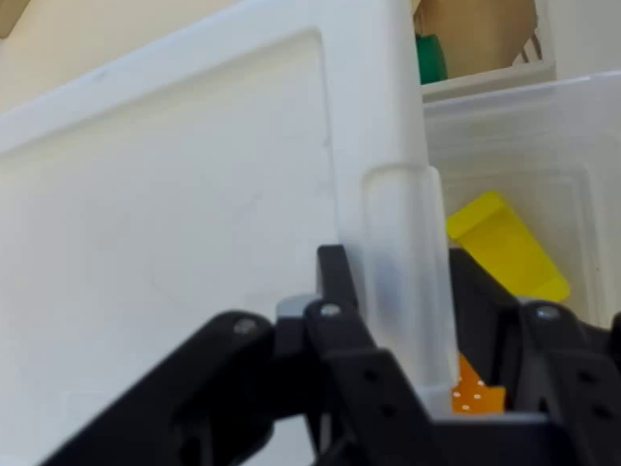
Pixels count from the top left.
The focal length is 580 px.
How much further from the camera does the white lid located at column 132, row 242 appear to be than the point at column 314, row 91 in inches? Around 1.9 inches.
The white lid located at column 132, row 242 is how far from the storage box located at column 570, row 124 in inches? Around 8.7 inches.
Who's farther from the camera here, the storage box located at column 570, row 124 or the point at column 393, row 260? The storage box located at column 570, row 124.
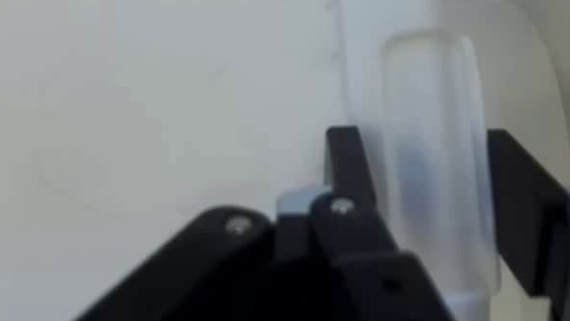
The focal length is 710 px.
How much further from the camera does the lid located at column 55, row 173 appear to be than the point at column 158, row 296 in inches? Around 4.1 inches.
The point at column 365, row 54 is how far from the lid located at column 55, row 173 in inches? Around 3.9 inches.
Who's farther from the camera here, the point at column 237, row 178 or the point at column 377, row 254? The point at column 237, row 178.
